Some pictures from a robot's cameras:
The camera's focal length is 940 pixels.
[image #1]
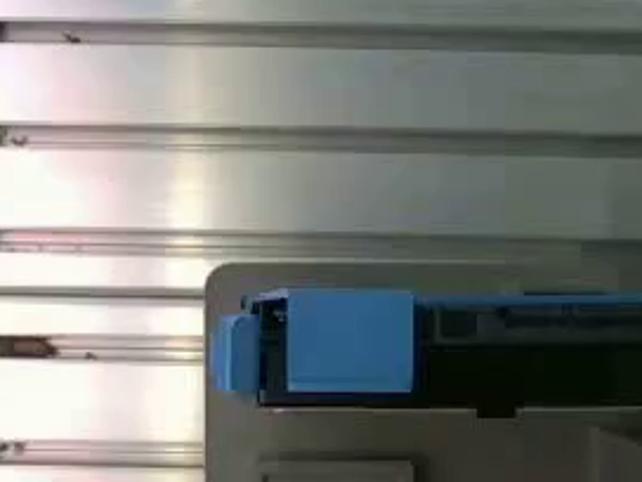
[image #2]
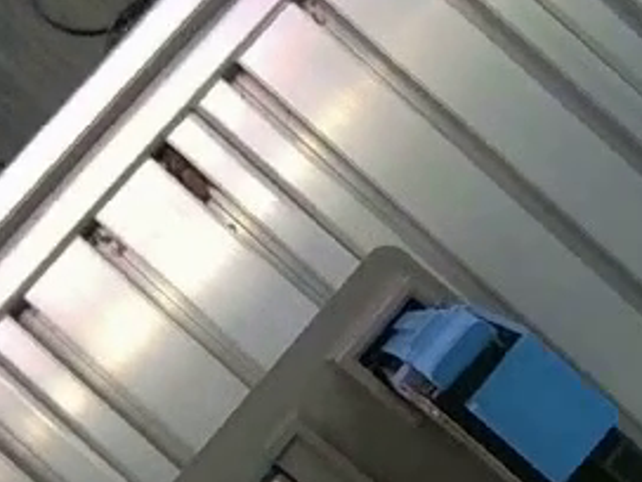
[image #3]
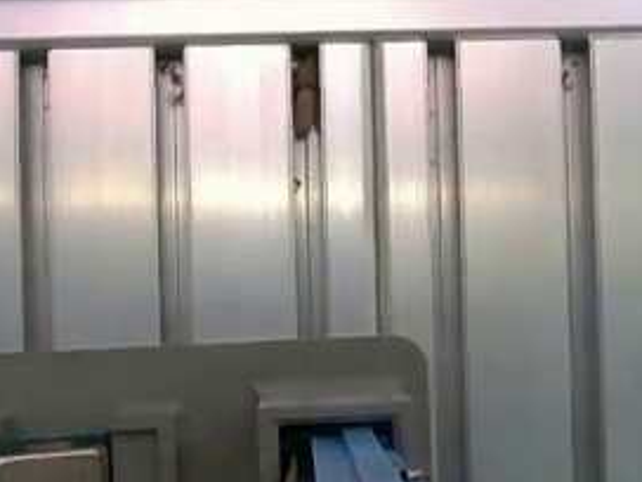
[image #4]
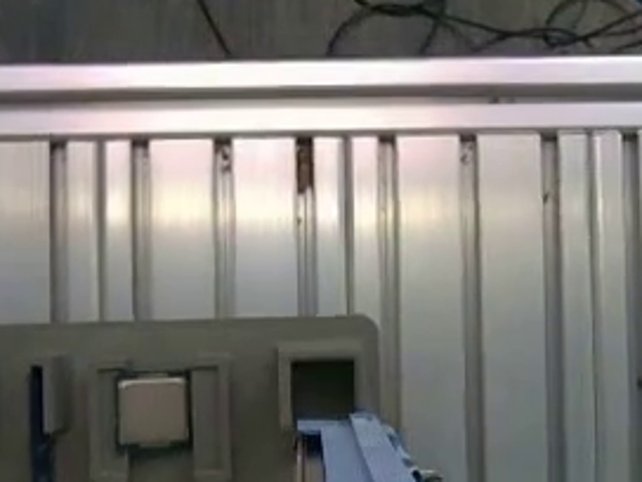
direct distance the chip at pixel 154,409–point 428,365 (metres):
0.132
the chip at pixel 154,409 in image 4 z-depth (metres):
0.429
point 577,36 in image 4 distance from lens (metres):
1.330
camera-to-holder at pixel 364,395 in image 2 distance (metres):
0.339
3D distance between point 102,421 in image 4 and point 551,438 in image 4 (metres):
0.215
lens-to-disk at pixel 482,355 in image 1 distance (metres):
0.197
